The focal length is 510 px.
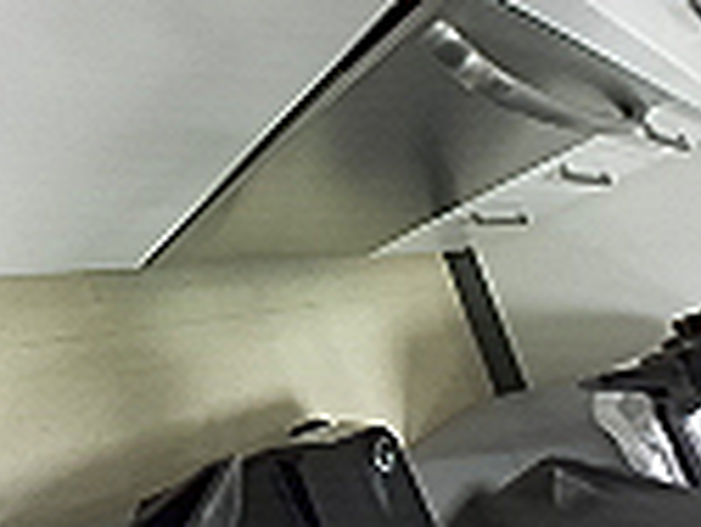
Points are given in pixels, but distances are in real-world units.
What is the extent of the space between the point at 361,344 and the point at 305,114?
0.89 metres

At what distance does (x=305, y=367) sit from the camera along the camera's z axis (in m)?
1.22

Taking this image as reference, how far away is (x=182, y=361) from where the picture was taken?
1.01 m

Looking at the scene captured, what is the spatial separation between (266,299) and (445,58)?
82.9cm

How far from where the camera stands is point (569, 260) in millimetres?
1488

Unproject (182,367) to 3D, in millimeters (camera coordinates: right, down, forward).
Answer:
(-342, 211, 1010)

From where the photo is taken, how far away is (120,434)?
88.9cm

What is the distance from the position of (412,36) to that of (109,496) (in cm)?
85.3

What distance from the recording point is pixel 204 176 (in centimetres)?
68.4

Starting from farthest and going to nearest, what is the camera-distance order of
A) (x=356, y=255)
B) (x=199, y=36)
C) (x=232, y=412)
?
1. (x=356, y=255)
2. (x=232, y=412)
3. (x=199, y=36)

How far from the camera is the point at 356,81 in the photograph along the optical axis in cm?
52.9

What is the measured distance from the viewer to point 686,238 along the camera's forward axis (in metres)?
1.30

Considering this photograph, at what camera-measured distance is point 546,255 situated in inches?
60.17

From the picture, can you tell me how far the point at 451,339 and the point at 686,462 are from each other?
818 mm

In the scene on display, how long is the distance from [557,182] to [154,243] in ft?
2.95

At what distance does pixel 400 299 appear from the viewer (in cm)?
154.9

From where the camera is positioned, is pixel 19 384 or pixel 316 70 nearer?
pixel 316 70

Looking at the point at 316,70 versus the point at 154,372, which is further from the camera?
the point at 154,372

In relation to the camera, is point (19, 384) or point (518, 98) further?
point (19, 384)

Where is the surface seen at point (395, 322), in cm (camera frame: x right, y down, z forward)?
(12.8, 17.1, 149.2)

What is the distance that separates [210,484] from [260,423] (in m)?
1.03

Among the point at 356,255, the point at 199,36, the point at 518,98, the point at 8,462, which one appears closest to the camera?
the point at 199,36

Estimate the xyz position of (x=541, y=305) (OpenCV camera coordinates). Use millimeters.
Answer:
(562, 125, 1554)
